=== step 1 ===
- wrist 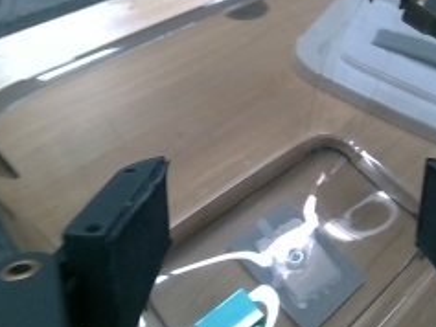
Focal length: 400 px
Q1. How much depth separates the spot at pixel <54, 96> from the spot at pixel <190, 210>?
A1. approx. 110 mm

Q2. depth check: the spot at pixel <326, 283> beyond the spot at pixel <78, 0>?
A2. nope

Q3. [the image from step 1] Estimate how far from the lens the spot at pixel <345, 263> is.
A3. approx. 237 mm

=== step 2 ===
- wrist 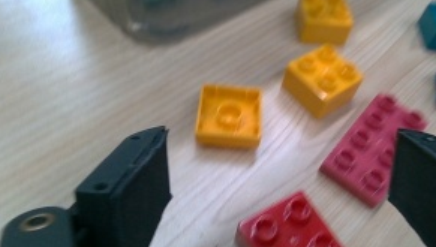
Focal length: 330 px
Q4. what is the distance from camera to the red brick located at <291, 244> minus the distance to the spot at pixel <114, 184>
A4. approx. 51 mm

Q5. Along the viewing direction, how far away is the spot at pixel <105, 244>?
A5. approx. 70 mm

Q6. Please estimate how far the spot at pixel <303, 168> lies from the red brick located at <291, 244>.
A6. approx. 50 mm

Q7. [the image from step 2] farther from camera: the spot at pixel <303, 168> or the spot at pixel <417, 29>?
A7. the spot at pixel <417, 29>

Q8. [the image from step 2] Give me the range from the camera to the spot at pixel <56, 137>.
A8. approx. 170 mm

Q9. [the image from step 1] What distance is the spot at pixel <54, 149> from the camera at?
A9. approx. 163 mm

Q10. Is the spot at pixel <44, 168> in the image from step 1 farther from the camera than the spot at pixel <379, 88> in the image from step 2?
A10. nope

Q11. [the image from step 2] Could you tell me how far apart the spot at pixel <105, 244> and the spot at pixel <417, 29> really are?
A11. approx. 258 mm

